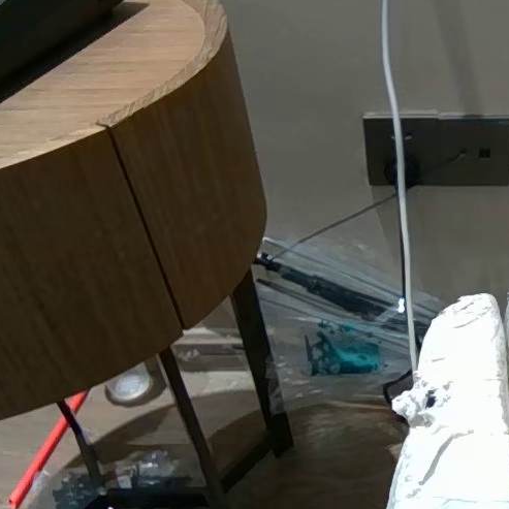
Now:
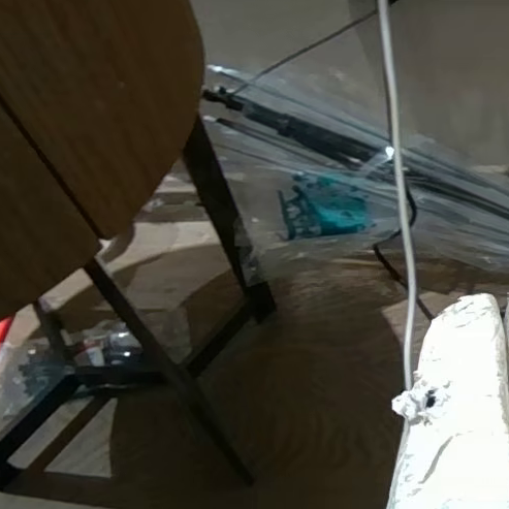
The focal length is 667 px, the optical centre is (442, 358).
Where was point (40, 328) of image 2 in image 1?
[79, 457]
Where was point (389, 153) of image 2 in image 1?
[401, 305]
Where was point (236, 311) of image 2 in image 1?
[257, 444]
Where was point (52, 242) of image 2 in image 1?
[149, 324]
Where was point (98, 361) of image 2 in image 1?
[127, 486]
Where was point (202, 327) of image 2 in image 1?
[224, 459]
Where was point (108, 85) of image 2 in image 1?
[207, 215]
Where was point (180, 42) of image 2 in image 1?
[254, 196]
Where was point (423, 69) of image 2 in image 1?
[431, 242]
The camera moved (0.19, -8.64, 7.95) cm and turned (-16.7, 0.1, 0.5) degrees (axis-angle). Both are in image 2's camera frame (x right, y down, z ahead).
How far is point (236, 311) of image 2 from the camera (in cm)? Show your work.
Same point in image 1: (257, 444)
Lens distortion: small
Corrected for the turn = (257, 444) rotated by (16.7, -0.1, -0.5) degrees = (255, 250)
Disparity in y = 250 - 311 = -61 px
Pixels from centre = 250 - 358 = -108 px
Depth = (focal length * move down - pixels from centre * move ahead) / disparity = (667 * (-8.64) - (-108) * 7.95) / (-61) = (-5762.88 - (-858.6)) / (-61) = -4904.28 / (-61) = 80.4 cm
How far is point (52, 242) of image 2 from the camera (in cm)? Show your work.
Same point in image 1: (149, 324)
Lens distortion: small
Corrected for the turn = (149, 324) rotated by (16.7, -0.1, -0.5) degrees = (129, 123)
Disparity in y = 123 - 242 = -119 px
Pixels from centre = 123 - 358 = -235 px
Depth = (focal length * move down - pixels from centre * move ahead) / disparity = (667 * (-8.64) - (-235) * 7.95) / (-119) = (-5762.88 - (-1868.25)) / (-119) = -3894.63 / (-119) = 32.7 cm
